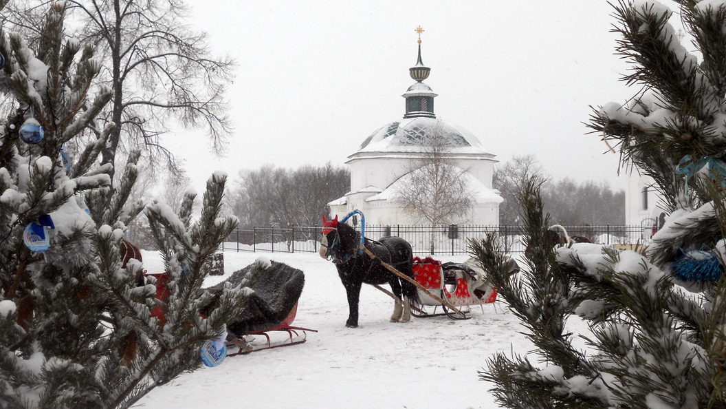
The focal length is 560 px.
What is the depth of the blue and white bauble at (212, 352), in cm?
277.0
